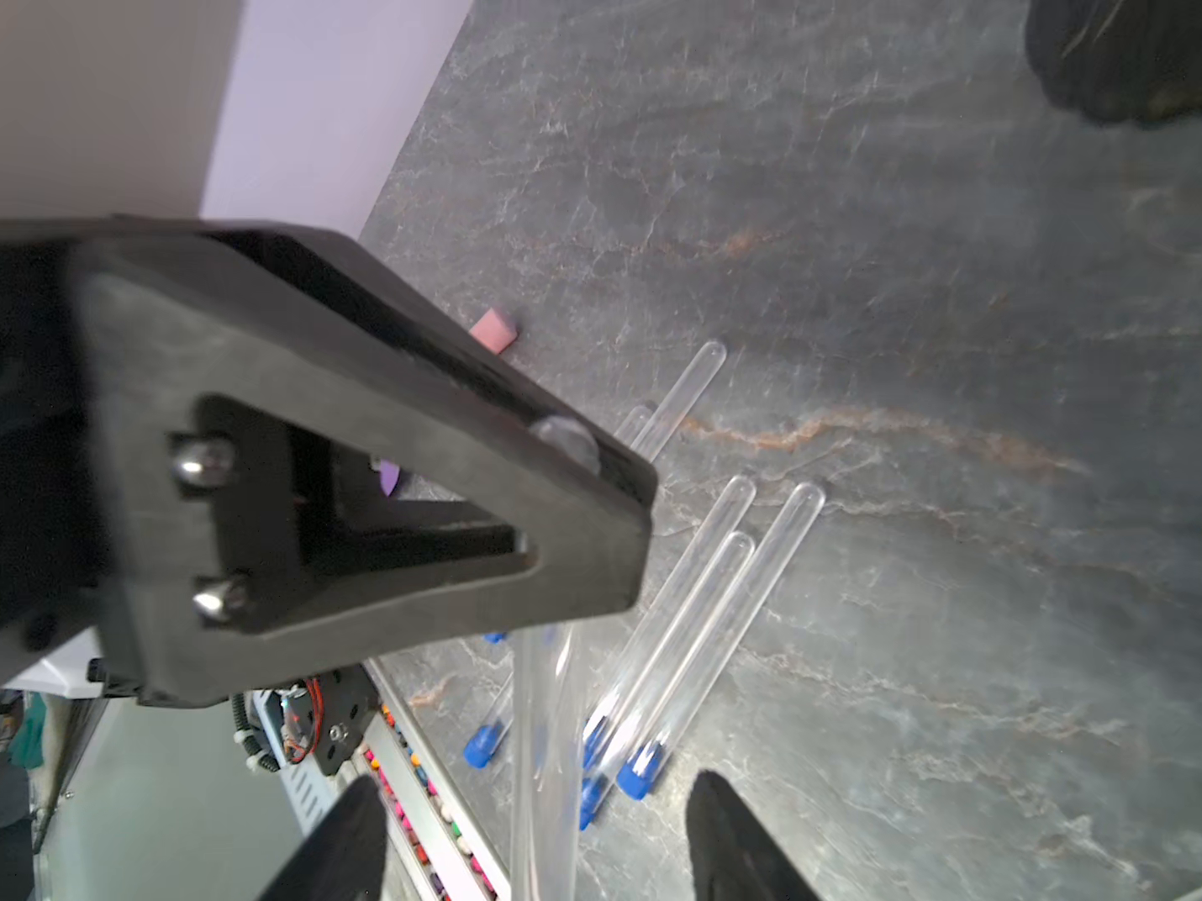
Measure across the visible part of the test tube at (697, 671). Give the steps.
Physical size ≈ 16.1 cm
Edges: (624, 790), (813, 484)
Size in pixels = √((813 - 624)² + (790 - 484)²) = 360 px
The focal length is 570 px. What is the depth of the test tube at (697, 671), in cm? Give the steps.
Distance = focal length · physical size / size in pixels = 570 · 16.1 / 360 = 25.5 cm
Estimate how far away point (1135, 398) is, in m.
0.20
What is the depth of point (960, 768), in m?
0.21
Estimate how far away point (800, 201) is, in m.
0.30
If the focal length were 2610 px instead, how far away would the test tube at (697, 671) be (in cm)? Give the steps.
Distance = focal length · physical size / size in pixels = 2610 · 16.1 / 360 = 116.7 cm
